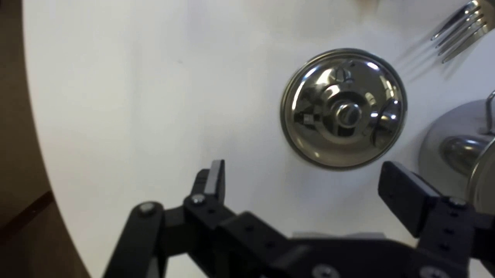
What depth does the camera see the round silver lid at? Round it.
8 inches.
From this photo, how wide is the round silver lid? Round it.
4 inches.
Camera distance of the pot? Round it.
7 inches.
